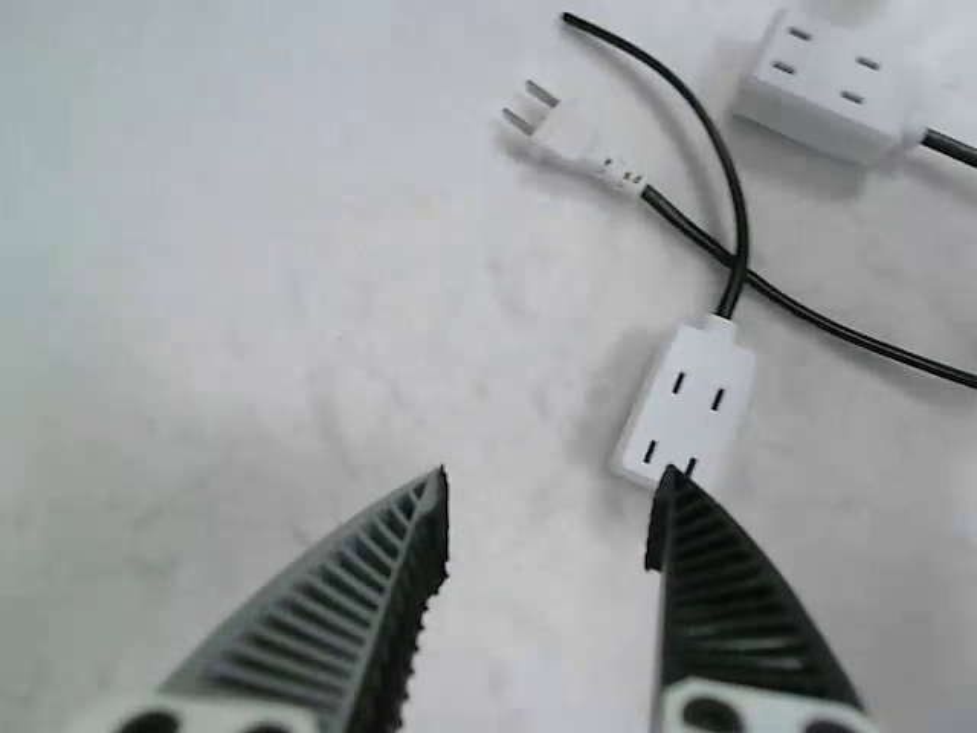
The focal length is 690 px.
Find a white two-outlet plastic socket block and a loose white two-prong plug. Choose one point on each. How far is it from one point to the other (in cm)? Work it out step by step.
White two-outlet plastic socket block: at (687, 400), depth ≈ 18.9 cm
Loose white two-prong plug: at (570, 133), depth ≈ 20.2 cm
Gap across the image ≈ 8.2 cm
Depth gap = 20.2 - 18.9 = 1.3 cm
Distance = √(gap across the image² + depth gap²) = √(8.2² + 1.3²) = 8.3 cm
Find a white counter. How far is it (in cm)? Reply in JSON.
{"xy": [229, 277], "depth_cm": 21.3}
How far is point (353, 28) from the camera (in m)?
0.213
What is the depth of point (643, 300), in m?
0.202
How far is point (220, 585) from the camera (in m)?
0.208
